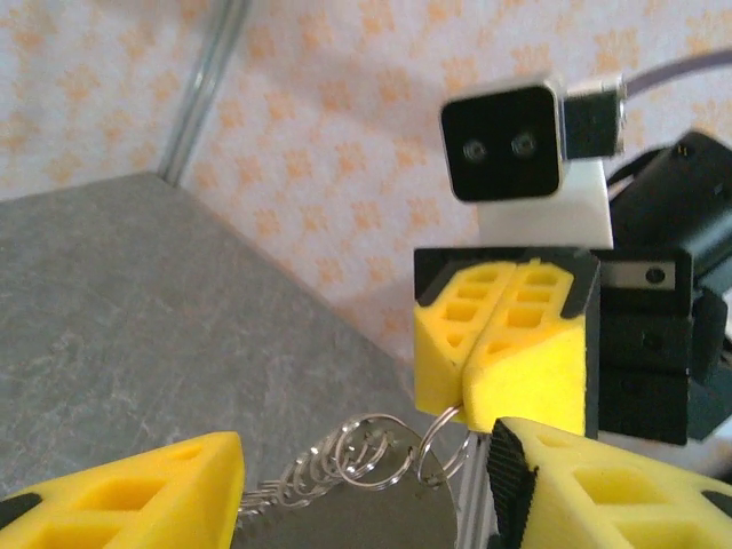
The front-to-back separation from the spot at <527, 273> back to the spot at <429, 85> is 486 mm.
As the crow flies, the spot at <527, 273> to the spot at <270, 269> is 642 mm.
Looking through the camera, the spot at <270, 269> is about 756 mm away.
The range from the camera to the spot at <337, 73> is 672 mm.
